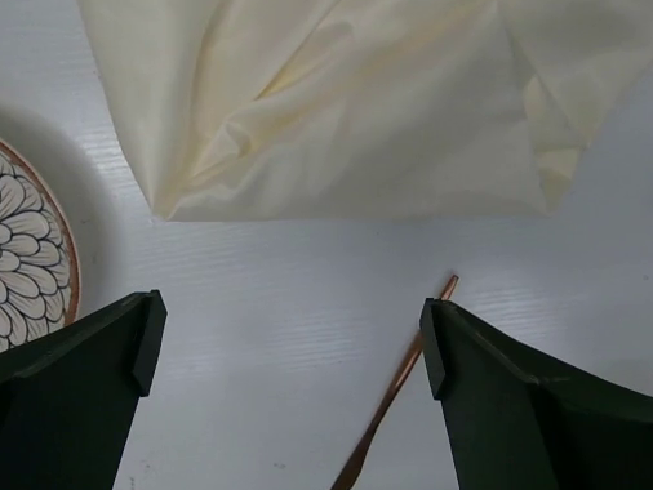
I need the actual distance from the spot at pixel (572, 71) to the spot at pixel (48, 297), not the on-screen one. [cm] 37.3 cm
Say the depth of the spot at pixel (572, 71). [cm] 32.1 cm
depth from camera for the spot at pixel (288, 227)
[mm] 345 mm
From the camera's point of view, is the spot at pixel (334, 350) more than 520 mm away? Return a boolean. false
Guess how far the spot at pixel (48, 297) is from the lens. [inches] 13.3 in
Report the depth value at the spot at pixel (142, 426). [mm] 380 mm
